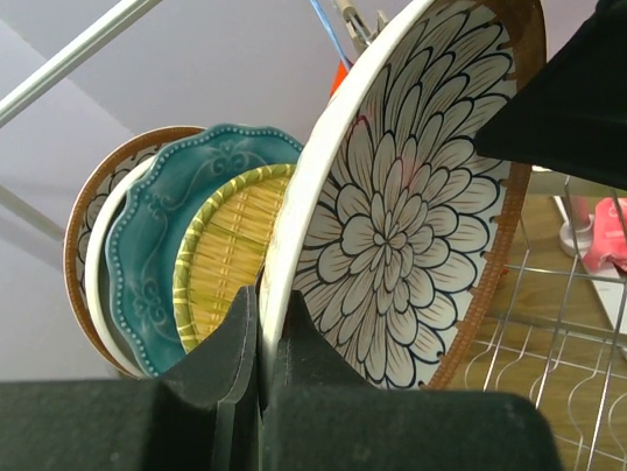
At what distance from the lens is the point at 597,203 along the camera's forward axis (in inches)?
25.86

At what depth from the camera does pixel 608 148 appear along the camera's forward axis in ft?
0.555

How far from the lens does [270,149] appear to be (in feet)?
1.111

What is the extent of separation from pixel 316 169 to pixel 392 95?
0.074 m

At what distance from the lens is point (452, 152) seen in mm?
222

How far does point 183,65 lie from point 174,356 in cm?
58.7

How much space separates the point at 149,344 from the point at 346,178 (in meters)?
0.183

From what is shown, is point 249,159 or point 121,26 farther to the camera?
point 121,26

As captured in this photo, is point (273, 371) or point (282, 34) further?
point (282, 34)

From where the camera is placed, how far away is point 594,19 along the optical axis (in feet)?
0.502

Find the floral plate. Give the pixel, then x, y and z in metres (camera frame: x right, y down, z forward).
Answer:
(397, 224), at (0.038, -0.005, 0.207)

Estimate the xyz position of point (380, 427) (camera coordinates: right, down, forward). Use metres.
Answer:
(0.005, 0.013, 0.032)

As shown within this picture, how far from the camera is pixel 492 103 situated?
21.3cm

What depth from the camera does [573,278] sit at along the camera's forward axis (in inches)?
24.33

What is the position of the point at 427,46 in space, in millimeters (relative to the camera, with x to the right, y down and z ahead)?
(39, -66, 160)

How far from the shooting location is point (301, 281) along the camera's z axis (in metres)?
0.159

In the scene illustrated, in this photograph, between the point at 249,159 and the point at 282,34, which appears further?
the point at 282,34

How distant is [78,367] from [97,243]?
0.510 metres
